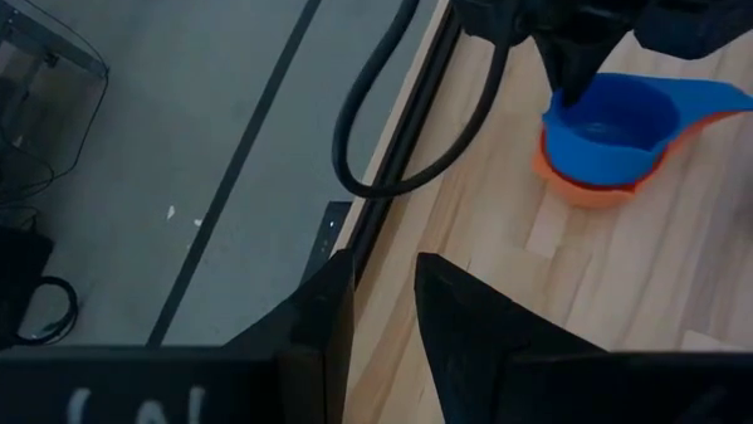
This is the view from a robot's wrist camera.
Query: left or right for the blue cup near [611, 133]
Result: Easy: right.
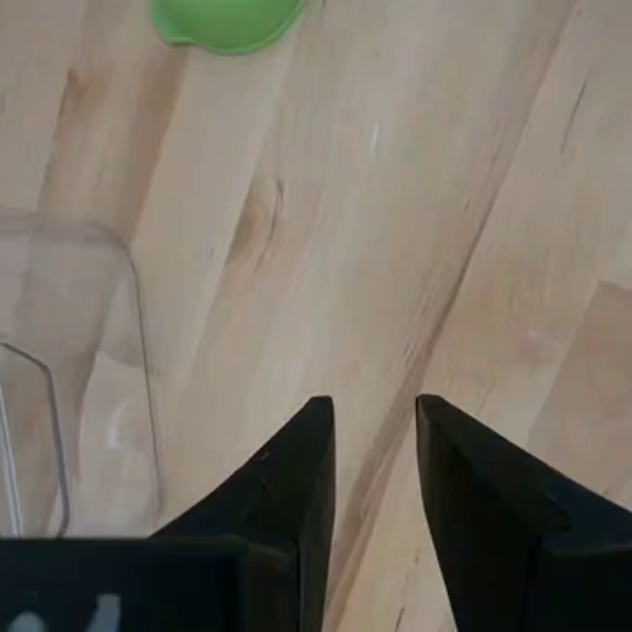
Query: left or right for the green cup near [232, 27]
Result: Easy: left.
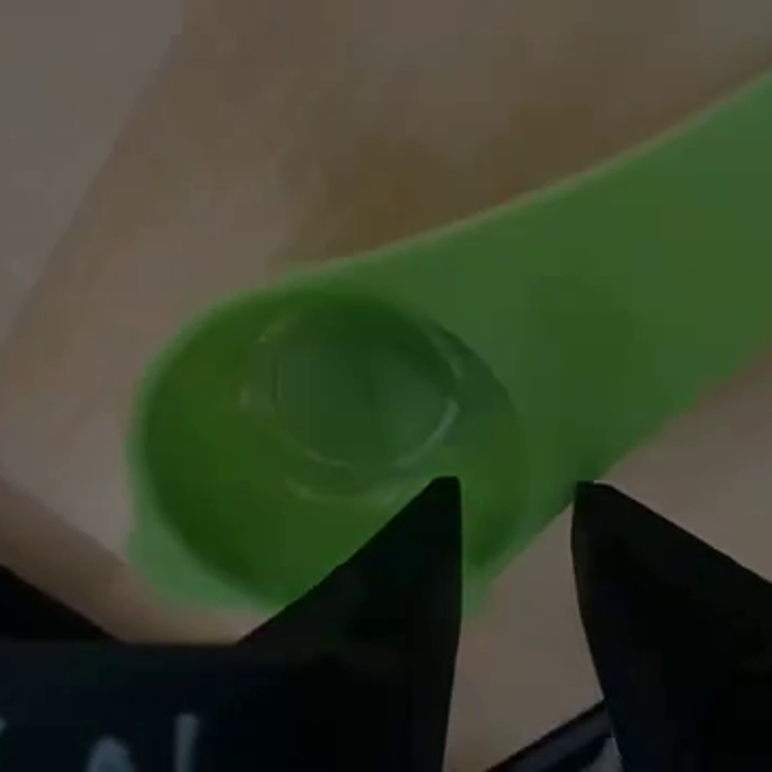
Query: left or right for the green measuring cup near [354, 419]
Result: Easy: left.
